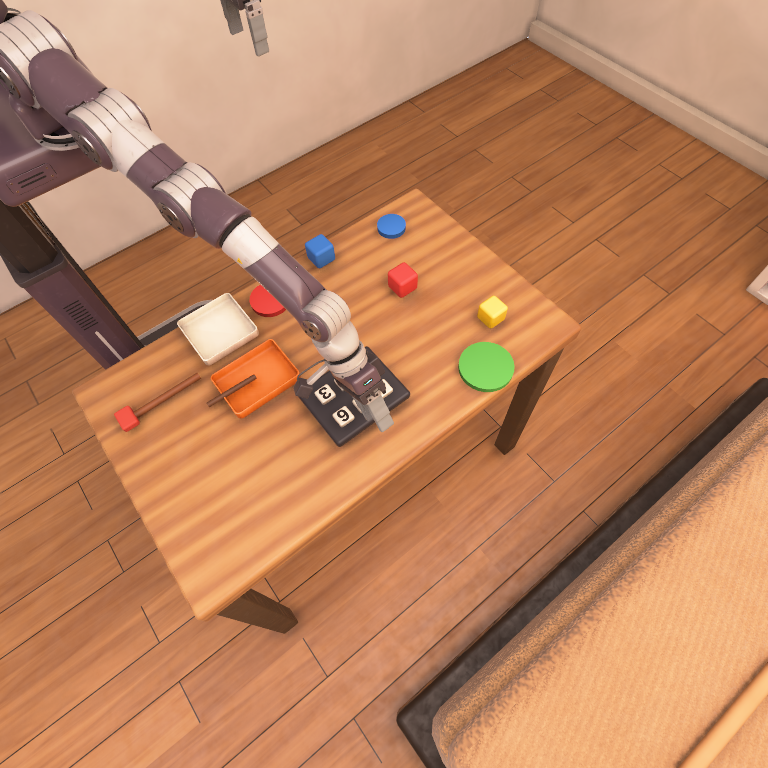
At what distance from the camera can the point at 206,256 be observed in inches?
91.80

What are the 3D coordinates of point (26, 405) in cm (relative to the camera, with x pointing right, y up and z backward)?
(-136.9, -8.2, -200.1)

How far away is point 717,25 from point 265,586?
9.716ft

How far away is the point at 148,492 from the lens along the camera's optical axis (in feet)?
3.410

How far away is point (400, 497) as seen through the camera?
1.780m

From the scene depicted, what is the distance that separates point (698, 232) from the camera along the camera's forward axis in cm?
229.9

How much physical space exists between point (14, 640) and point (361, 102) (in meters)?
2.642

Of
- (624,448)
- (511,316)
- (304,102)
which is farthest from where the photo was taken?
(304,102)

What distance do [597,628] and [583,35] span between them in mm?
3036

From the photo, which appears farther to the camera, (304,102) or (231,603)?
(304,102)

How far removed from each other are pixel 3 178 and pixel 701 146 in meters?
2.888

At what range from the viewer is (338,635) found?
158.4 cm

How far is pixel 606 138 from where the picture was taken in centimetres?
261.5

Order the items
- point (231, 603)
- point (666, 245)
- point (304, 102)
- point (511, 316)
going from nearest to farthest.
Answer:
point (231, 603) < point (511, 316) < point (666, 245) < point (304, 102)

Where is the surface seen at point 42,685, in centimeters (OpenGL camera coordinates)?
(-101.1, -89.2, -154.7)

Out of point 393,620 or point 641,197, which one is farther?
point 641,197

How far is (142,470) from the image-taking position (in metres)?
1.062

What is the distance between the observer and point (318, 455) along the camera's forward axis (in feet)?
3.492

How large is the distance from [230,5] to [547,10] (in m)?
2.575

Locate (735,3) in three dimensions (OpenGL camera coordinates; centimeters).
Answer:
(148.5, 160.7, -220.8)

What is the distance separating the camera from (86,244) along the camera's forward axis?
7.363 feet

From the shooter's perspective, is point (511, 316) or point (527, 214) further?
point (527, 214)

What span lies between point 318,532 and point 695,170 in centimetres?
254.1
